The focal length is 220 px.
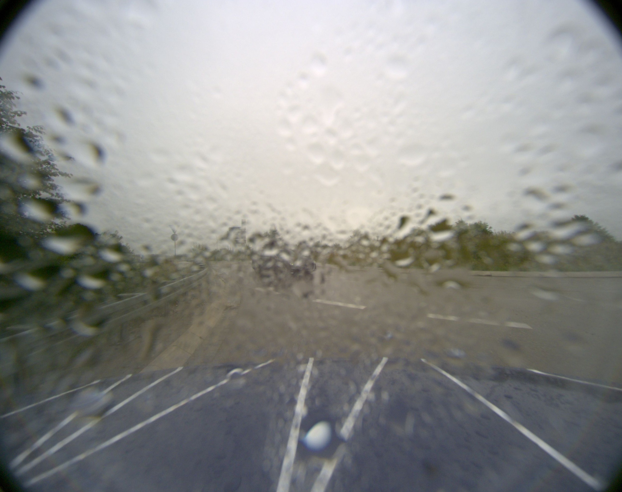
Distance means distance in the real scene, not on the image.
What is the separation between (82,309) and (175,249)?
13111mm

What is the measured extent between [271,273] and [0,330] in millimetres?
8448

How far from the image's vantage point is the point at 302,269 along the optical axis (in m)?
10.7

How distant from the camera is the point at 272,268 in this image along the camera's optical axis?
458 inches

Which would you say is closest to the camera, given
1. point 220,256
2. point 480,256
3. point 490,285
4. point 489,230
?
point 490,285

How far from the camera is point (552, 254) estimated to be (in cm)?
1181

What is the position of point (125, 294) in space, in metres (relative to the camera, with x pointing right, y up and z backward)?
(-6.99, -1.72, -8.17)

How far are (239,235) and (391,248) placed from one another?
18.8m

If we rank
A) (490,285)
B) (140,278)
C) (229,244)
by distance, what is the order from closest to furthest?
(490,285), (140,278), (229,244)

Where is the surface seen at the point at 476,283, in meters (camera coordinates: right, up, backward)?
(6.88, -1.45, -9.15)

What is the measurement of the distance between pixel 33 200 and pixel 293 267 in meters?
8.18

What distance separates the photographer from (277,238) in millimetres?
45040

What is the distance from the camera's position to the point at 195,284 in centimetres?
534

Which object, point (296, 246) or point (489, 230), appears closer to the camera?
point (489, 230)

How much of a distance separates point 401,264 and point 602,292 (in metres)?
6.57

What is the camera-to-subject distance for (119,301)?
7901 millimetres

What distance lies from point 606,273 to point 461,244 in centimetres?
638

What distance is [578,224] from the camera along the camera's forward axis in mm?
30527

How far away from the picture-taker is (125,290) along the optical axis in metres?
8.42

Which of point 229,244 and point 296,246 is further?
point 296,246

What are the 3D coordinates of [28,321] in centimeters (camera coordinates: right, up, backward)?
(-779, -199, -599)

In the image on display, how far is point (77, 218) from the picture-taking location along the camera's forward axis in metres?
6.03

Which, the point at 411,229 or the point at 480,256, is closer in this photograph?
the point at 480,256
